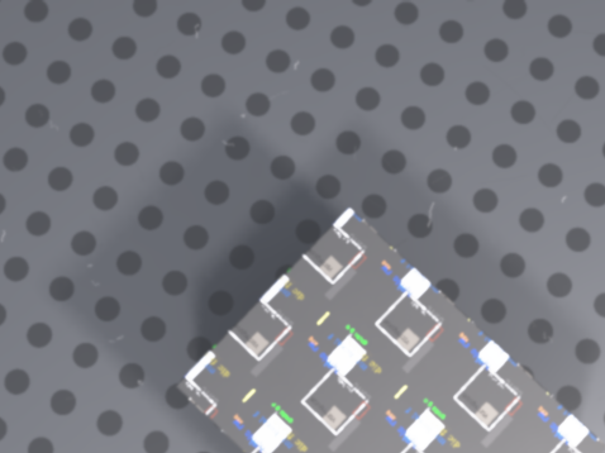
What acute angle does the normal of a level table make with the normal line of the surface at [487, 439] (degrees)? 0
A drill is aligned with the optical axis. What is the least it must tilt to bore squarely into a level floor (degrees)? 13
